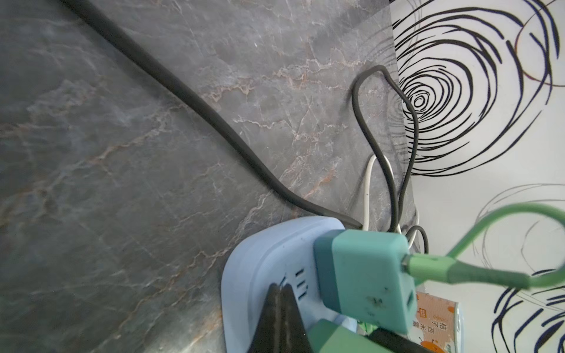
* **the spot at 284,313 depth (from camera):** 7.3 cm.
* **orange-and-white label in frame:** 1.
